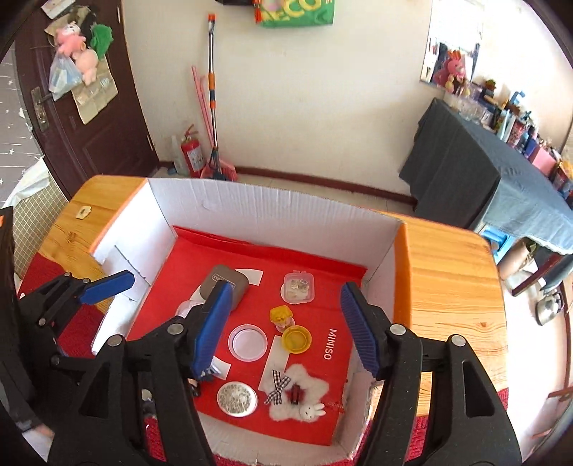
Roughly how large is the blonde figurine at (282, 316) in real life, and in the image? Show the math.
Real size ≈ 2.0 cm
Opposite edges: (273, 323), (291, 310)
Size in the image = √((291 - 273)² + (323 - 310)²) = 22 px
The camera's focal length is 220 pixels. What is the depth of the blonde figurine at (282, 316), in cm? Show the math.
Depth = focal length × real size / size in the image = 220 × 2.0 / 22 = 20.0 cm
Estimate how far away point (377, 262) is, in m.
0.22
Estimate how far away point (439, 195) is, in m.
0.75
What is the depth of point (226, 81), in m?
0.98
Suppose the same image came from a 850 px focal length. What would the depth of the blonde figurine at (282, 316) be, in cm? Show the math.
Depth = focal length × real size / size in the image = 850 × 2.0 / 22 = 77.3 cm
